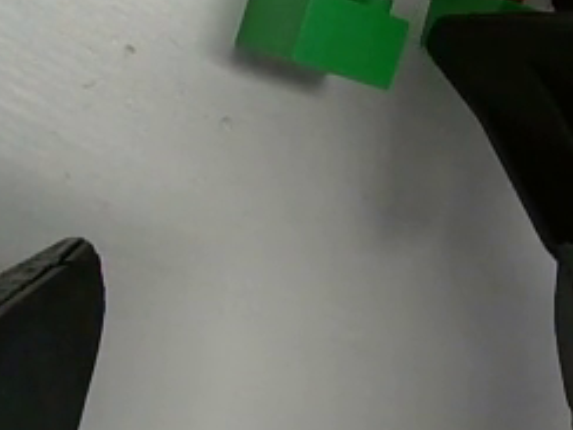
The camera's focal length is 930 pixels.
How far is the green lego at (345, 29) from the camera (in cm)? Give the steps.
True size ≈ 4.3 cm
Edge pixels: (248, 5), (405, 44)
Apparent size = √((405 - 248)² + (44 - 5)²) = 162 px
Depth = focal length · true size / apparent size = 930 · 4.3 / 162 = 24.7 cm
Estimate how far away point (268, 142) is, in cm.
26.4
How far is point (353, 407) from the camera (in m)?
0.307
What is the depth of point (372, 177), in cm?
28.8
